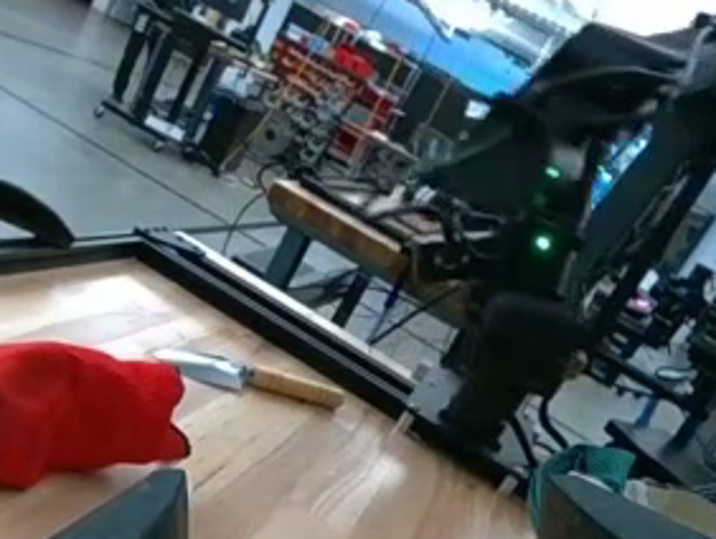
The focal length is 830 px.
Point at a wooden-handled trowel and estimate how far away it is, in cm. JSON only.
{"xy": [212, 369], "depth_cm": 61.6}
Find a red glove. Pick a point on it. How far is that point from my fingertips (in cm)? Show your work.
Where the fingertips would meet: at (368, 524), depth: about 11.0 cm
Red glove: at (41, 408), depth: about 38.3 cm
Forward = object depth - fingertip depth = 38.3 - 11.0 = 27.3 cm
Right of the fingertips: about -12.6 cm
Down from the fingertips: about -0.6 cm
Distance = sqrt(forward^2 + right^2 + down^2) = sqrt(27.3^2 + (-12.6)^2 + (-0.6)^2) = 30.1 cm
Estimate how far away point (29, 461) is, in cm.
38.8
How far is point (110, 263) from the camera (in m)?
0.750
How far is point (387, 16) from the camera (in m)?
4.400
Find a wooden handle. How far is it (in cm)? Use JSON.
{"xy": [272, 382], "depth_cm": 65.5}
